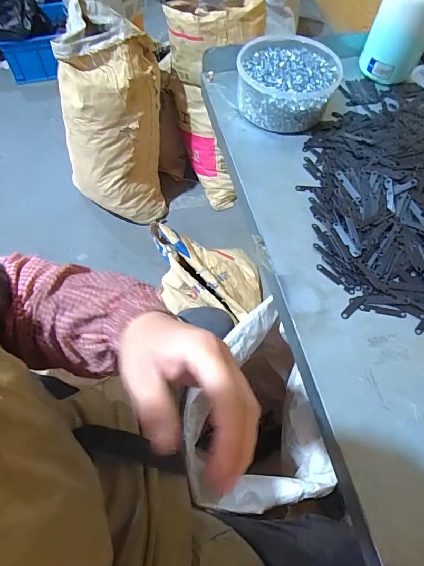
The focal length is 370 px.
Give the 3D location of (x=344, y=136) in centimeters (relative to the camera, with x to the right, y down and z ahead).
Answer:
(19.5, -21.6, 54.7)

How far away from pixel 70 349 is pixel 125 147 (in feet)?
3.384

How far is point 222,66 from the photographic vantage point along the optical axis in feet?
2.054

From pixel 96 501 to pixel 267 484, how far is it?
0.387 meters

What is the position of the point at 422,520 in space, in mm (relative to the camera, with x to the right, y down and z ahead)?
(180, 203, 325)

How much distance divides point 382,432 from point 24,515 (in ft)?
0.993

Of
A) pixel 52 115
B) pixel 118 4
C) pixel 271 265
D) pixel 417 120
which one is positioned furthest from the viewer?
pixel 52 115

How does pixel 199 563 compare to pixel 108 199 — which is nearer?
pixel 199 563

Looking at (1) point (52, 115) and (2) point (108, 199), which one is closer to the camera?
(2) point (108, 199)

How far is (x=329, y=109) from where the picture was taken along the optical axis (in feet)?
1.890

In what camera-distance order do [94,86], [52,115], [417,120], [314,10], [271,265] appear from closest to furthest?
[271,265]
[417,120]
[94,86]
[52,115]
[314,10]

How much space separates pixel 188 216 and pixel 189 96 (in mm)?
449

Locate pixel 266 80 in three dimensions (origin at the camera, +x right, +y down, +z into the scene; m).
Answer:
(0.078, -0.294, 0.535)

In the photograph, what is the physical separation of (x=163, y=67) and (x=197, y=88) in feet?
0.885

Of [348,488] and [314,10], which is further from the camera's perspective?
[314,10]

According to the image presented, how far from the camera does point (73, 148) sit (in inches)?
49.47

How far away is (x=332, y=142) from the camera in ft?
1.781

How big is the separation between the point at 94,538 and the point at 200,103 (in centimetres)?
131.5

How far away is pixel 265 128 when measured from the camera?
0.553 m

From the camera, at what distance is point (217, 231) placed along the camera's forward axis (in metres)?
1.500

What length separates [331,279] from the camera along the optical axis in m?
0.433

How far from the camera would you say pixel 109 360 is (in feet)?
1.073

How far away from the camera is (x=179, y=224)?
152.2 centimetres
